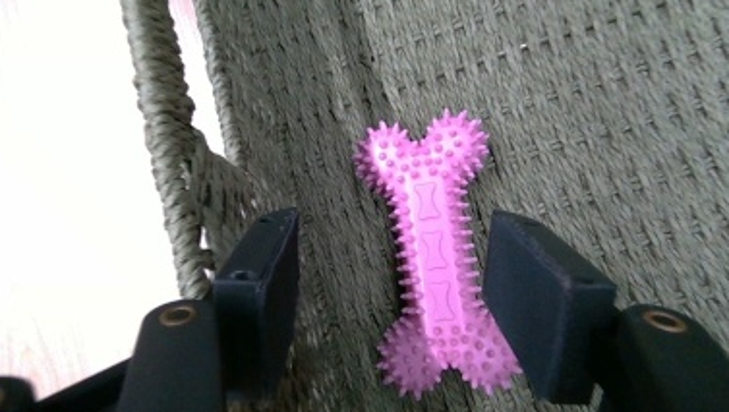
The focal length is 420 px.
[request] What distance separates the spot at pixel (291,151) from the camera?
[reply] About 214 mm
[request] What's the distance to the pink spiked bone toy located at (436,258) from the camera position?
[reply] About 170 mm
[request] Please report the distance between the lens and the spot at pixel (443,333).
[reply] About 167 mm
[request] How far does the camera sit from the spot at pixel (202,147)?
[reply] About 110 mm
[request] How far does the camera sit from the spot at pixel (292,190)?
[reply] About 210 mm
